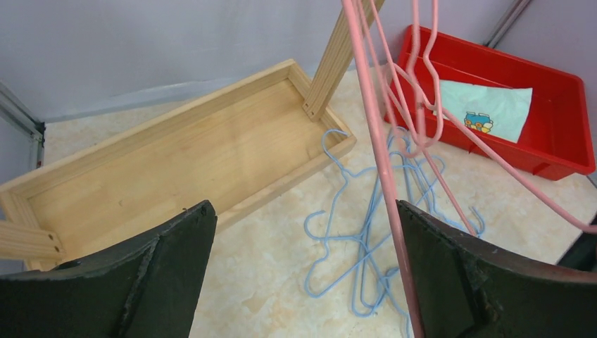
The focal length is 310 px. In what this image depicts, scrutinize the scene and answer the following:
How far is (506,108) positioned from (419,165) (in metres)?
0.27

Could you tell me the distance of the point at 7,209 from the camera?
476mm

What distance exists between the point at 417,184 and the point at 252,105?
0.40 meters

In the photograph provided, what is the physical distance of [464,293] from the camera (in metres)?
0.08

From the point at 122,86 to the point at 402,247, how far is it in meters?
0.71

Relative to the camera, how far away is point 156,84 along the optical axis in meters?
0.68

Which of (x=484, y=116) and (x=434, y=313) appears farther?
(x=484, y=116)

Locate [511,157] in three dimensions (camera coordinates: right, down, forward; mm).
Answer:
(448, -25, 649)

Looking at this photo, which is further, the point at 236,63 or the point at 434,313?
the point at 236,63

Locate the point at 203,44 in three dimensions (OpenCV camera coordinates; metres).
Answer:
(-0.209, -0.260, 0.630)

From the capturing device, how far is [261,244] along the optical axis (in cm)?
54.5

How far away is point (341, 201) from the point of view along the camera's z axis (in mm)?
601

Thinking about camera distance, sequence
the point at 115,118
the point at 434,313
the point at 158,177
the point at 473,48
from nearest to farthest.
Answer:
the point at 434,313, the point at 158,177, the point at 115,118, the point at 473,48

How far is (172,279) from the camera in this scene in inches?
3.96

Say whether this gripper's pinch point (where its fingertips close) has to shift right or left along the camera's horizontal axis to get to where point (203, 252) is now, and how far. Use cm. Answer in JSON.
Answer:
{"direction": "left", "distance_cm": 4.3}

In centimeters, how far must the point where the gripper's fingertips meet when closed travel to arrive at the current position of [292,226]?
42.7

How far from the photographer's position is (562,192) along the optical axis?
66.0cm

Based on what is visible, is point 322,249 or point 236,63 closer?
point 322,249

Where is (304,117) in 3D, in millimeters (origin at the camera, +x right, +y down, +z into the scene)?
(2, -116, 686)

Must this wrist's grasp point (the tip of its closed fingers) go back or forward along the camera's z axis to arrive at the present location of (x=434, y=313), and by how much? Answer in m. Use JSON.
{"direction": "back", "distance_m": 0.047}

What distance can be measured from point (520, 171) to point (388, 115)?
322 millimetres

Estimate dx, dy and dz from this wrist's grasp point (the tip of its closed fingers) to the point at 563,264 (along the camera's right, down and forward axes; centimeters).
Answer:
(15.0, 3.6, 2.4)

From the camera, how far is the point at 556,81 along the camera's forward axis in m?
0.74

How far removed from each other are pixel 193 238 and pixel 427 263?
3.47 inches

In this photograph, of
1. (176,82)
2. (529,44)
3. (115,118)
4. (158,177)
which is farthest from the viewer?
(529,44)

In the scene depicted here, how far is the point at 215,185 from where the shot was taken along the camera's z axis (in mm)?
585

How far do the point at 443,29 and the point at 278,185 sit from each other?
645 millimetres
